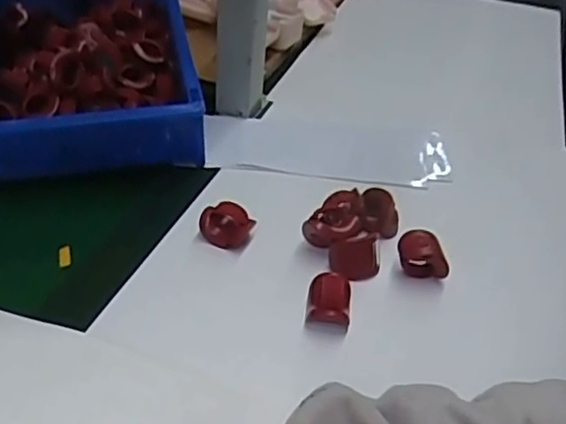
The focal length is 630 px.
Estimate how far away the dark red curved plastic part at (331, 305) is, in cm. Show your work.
Endpoints: (327, 271), (328, 325)
Actual size ≈ 3.8 cm
Size in pixels = √((328 − 327)² + (325 − 271)²) = 54 px
Distance = focal length × actual size ÷ size in pixels = 630 × 3.8 ÷ 54 = 44.3 cm
